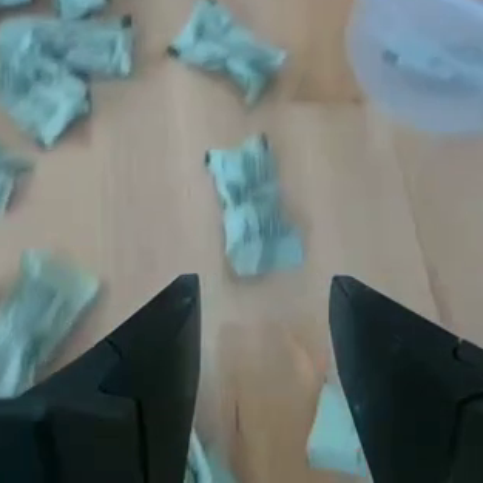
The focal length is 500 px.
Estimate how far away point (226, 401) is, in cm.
17.8
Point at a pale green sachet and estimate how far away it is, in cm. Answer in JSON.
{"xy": [215, 45], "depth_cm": 22.3}
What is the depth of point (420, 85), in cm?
18.5
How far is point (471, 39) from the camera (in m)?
0.147
